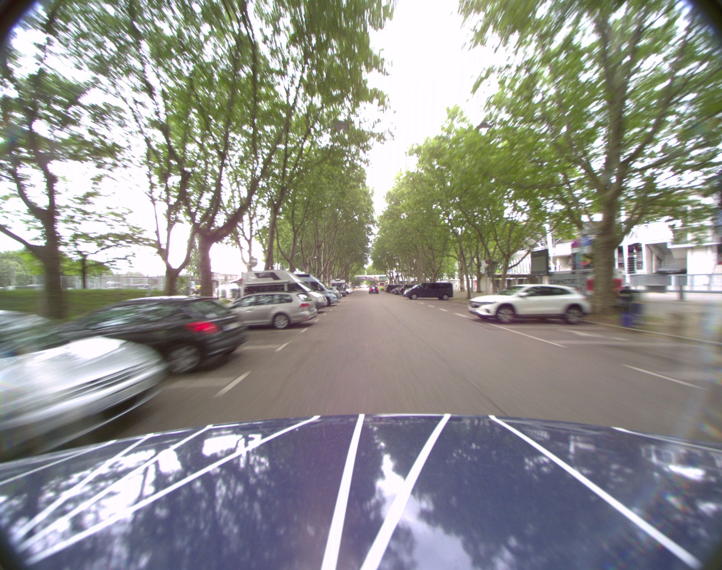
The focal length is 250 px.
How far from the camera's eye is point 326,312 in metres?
16.2

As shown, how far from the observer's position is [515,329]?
9257 millimetres

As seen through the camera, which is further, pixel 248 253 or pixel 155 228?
pixel 248 253

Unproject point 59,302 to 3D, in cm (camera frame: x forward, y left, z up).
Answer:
(1171, 1400, -67)

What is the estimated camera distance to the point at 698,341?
7.21 metres

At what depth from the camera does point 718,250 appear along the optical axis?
8.30 meters

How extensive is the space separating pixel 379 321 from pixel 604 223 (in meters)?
11.0

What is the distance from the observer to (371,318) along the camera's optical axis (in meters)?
12.4

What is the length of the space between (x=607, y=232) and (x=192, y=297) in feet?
103

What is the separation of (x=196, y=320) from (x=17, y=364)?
7.22 ft

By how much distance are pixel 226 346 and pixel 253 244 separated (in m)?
38.3

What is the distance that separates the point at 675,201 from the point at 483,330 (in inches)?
974

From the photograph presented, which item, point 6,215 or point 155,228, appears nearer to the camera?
point 155,228

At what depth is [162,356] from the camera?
4668mm

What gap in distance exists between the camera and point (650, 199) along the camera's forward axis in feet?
59.1

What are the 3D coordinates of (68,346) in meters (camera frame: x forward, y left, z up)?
(3.49, 4.05, -0.80)

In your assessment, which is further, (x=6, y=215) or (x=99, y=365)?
(x=6, y=215)

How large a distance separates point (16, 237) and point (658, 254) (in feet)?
391

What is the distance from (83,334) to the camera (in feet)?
15.7

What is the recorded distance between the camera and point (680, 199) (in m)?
20.5

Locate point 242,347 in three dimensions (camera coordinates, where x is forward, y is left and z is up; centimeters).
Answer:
(573, 271, -135)

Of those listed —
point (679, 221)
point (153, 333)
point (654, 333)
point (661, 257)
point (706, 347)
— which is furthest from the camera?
point (661, 257)

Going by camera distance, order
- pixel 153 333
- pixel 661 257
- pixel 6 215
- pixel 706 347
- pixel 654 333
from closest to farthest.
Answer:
1. pixel 153 333
2. pixel 706 347
3. pixel 654 333
4. pixel 6 215
5. pixel 661 257
